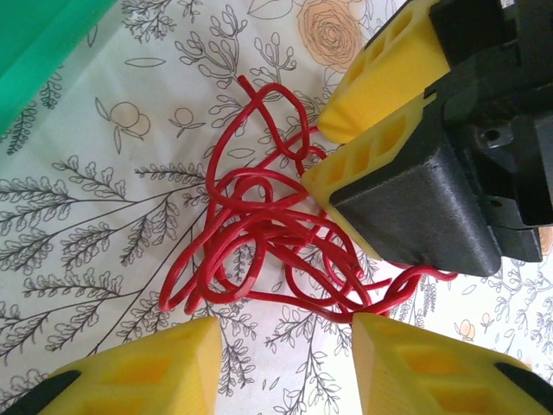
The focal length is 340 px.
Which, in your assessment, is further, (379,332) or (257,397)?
(257,397)

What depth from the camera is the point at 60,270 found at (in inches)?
4.05

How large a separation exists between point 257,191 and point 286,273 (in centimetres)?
3.5

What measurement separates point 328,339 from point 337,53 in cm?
13.5

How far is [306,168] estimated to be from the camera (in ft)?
0.491

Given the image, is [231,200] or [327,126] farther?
[327,126]

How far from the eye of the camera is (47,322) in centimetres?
10.0

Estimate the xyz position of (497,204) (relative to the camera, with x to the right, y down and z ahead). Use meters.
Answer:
(0.054, -0.001, 0.083)

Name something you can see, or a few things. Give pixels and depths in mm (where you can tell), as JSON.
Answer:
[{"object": "desk", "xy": [87, 216], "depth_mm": 108}, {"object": "red cable", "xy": [258, 242]}]

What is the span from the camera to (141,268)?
0.374 feet

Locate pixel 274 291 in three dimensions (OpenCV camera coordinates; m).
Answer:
(-0.002, 0.034, 0.136)

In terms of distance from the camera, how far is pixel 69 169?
10.7cm

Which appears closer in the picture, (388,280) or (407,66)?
(407,66)

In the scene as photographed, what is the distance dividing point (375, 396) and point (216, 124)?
0.345 feet

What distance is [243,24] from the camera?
0.466ft

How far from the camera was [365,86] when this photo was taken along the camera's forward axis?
0.418 ft

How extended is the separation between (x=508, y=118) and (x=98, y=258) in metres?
0.116

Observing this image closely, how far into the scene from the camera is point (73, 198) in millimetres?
106
